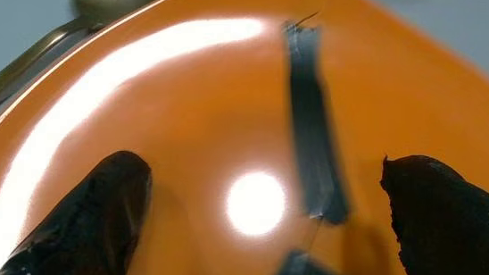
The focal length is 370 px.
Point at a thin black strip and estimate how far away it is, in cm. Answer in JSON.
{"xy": [326, 196], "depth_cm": 12.0}
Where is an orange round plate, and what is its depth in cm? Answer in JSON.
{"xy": [180, 85], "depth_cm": 13.2}
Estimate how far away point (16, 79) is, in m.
0.12
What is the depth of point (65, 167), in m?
0.11
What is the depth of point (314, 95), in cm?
14.3
